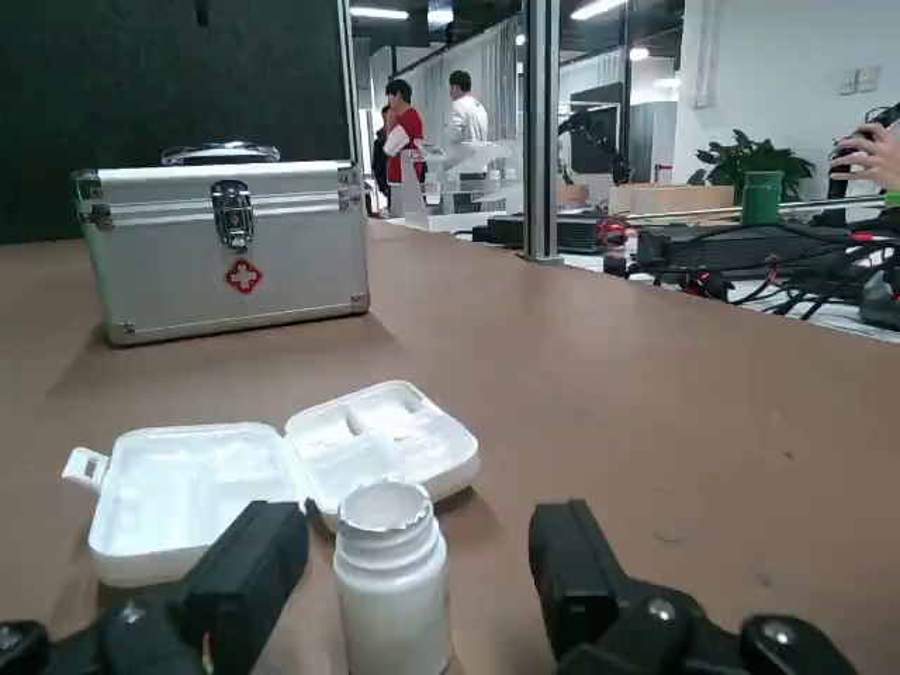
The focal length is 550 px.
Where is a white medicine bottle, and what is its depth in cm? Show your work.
Pixel: (391, 571)
Edge pixels: (336, 582), (447, 575)
Size in pixels = √((447 - 336)² + (582 - 575)²) = 111 px
Physical size ≈ 3.1 cm
Depth = focal length · physical size / size in pixels = 550 · 3.1 / 111 = 15.4 cm
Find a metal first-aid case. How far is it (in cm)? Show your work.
Pixel: (225, 255)
Edge pixels: (90, 256), (365, 218)
Size in pixels = √((365 - 90)² + (256 - 218)²) = 278 px
Physical size ≈ 24.7 cm
Depth = focal length · physical size / size in pixels = 550 · 24.7 / 278 = 48.9 cm
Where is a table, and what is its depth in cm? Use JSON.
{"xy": [674, 423], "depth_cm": 31.3}
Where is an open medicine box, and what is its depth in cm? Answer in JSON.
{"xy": [267, 471], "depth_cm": 25.5}
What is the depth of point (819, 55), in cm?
345.6
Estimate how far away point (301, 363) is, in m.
0.44
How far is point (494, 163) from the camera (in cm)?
152.3
